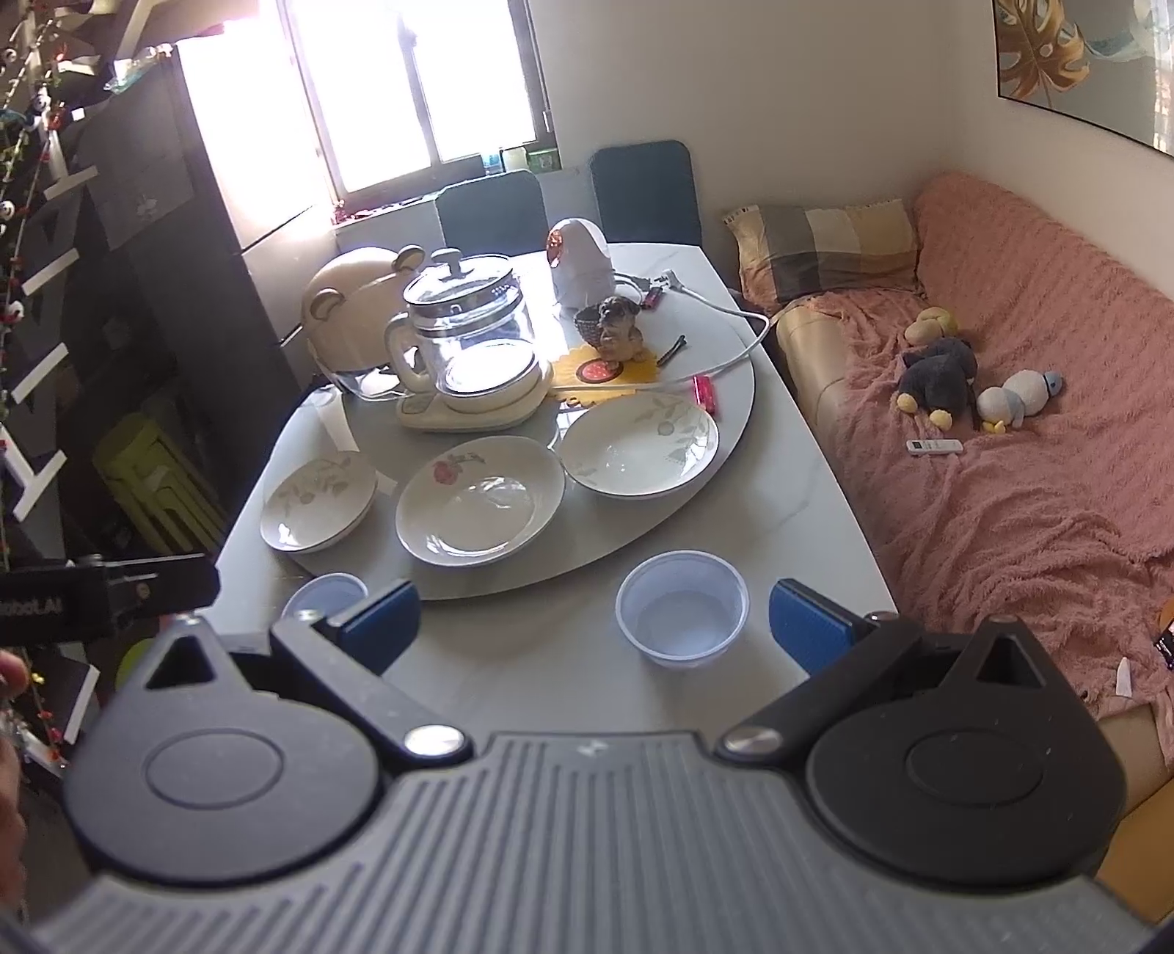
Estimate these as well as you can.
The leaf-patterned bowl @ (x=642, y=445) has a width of 19cm.
